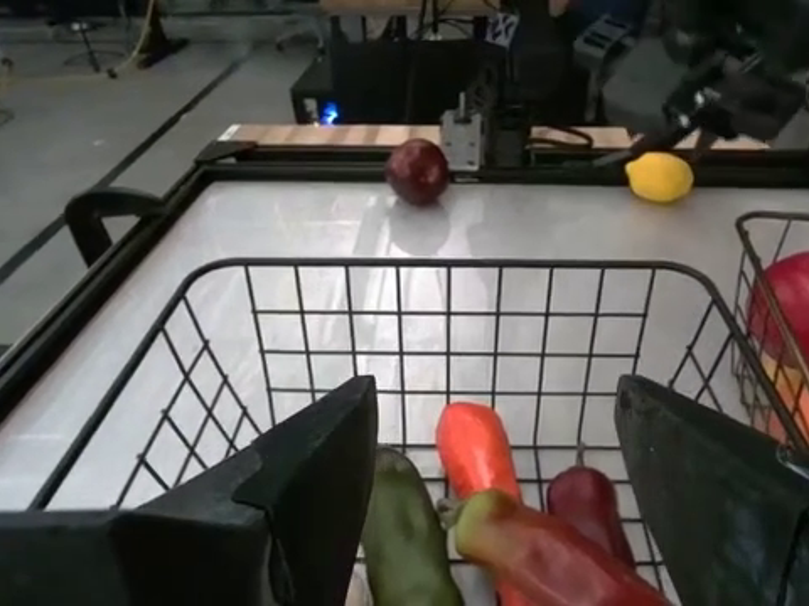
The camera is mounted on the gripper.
Looking at the image, the carrot @ (x=469, y=435) is positioned relative to the cucumber @ (x=410, y=578) in this vertical direction: up.
Along the camera's depth axis, the dark red apple @ (x=417, y=167) relative to the carrot @ (x=469, y=435) is farther.
For the dark red apple @ (x=417, y=167) versus the carrot @ (x=469, y=435) in the camera frame, the vertical direction is up.
the dark red apple @ (x=417, y=167) is the destination; in depth from the camera, the cucumber @ (x=410, y=578) goes farther
